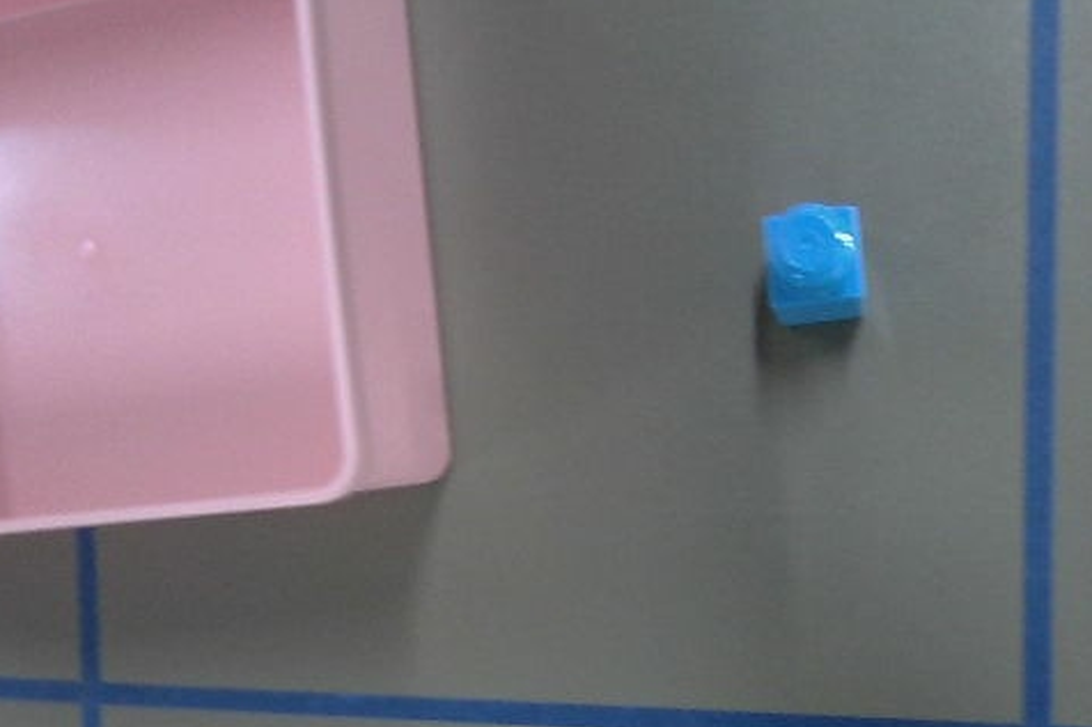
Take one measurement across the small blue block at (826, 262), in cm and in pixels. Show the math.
Real span ≈ 3.2 cm
Endpoints: (767, 267), (863, 259)
Span in the image = √((863 - 767)² + (267 - 259)²) = 96 px
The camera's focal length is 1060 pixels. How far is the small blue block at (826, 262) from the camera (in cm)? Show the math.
Distance from the camera = focal length × real span / span in the image = 1060 × 3.2 / 96 = 35.3 cm
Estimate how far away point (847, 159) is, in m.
0.39
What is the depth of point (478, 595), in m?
0.43
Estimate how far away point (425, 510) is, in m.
0.43
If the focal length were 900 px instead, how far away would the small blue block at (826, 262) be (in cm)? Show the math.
Distance from the camera = focal length × real span / span in the image = 900 × 3.2 / 96 = 30.0 cm
